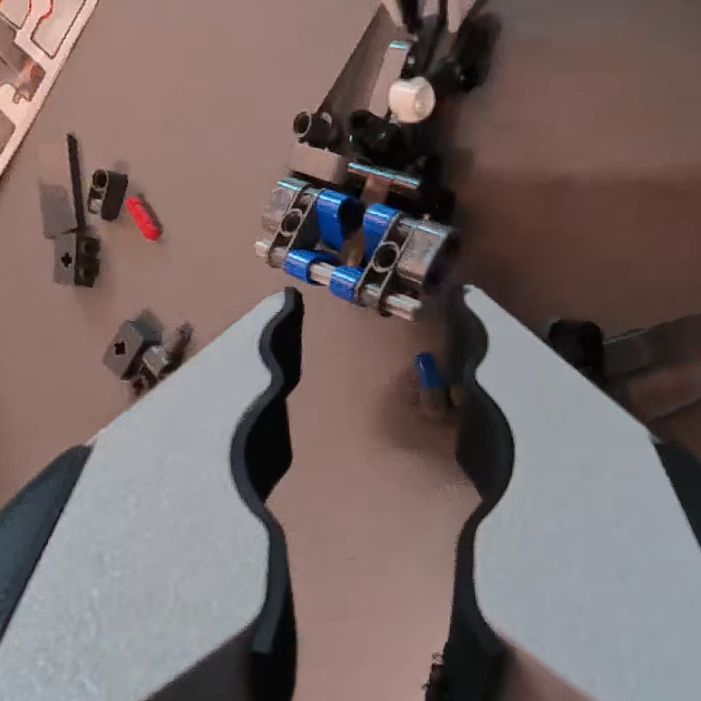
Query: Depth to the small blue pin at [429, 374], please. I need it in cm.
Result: 18.0 centimetres
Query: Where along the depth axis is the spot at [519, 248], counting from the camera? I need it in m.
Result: 0.178 metres
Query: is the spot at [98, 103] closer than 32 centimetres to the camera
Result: Yes
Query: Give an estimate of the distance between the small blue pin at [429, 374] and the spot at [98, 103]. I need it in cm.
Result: 14.8 centimetres
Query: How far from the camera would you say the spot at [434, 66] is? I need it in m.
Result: 0.183 metres
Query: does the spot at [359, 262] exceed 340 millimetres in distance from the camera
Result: No
